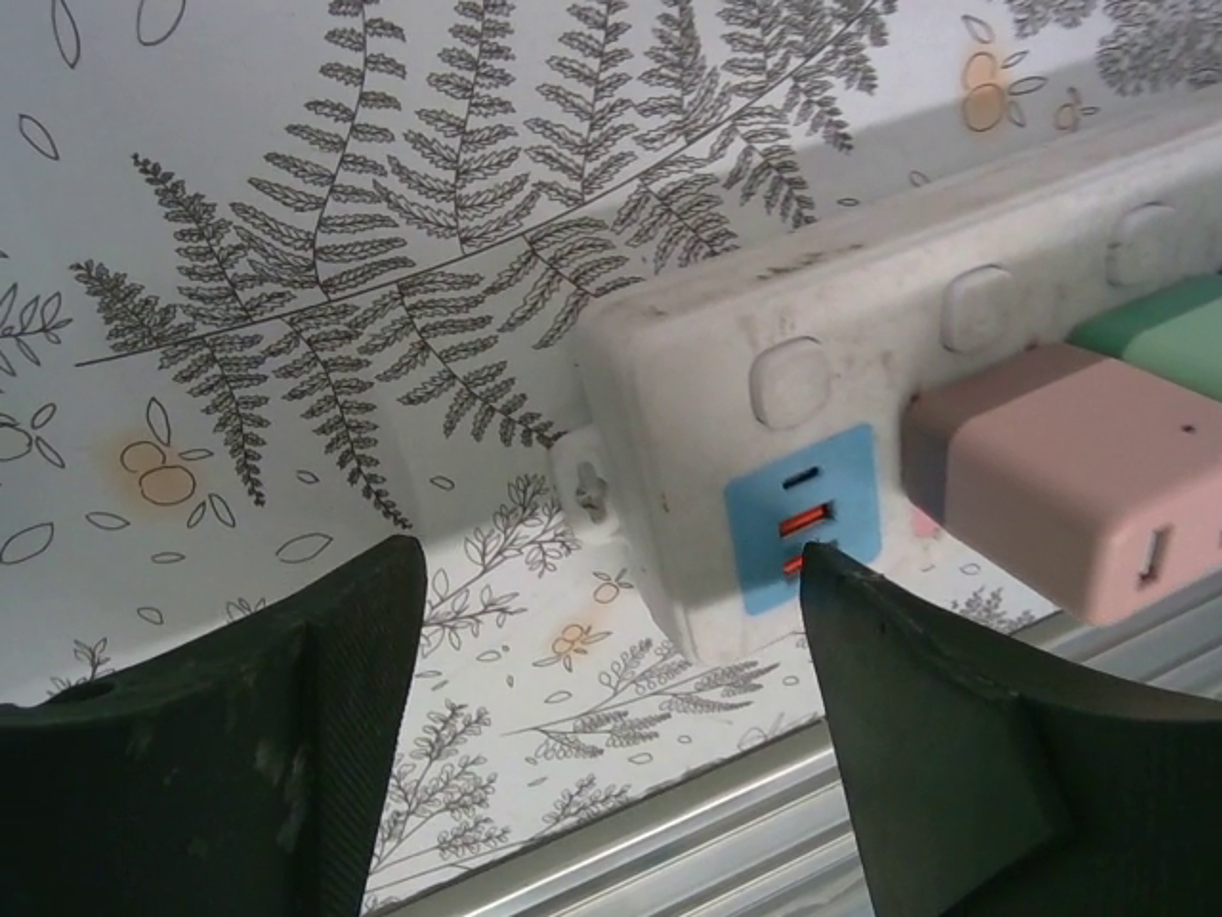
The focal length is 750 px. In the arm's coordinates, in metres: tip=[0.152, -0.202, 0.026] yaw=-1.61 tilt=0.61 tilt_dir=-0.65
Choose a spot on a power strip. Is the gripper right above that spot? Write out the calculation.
Power strip: at (705, 383)
Where the gripper would land: (579, 516)
Gap right in the image ≈ 0.013 m
Gap up in the image ≈ 0.038 m
Image right, in the arm's axes = (cos(yaw), sin(yaw)) = (cos(-1.61), sin(-1.61)) = (-0.039, -0.999)
Image up, in the arm's axes = (-sin(yaw), cos(yaw)) = (0.999, -0.039)
Move = gap right · image right + gap up · image up = 0.013 · (-0.039, -0.999) + 0.038 · (0.999, -0.039) = (0.037, -0.014) m
Target = tip + move = (0.152, -0.202) + (0.037, -0.014) = (0.189, -0.216) m
Distance to move = √(0.037² + (-0.014)²) = 0.040 m
Lined up (within 0.02 m)? 0.040 ≥ 0.02, so no
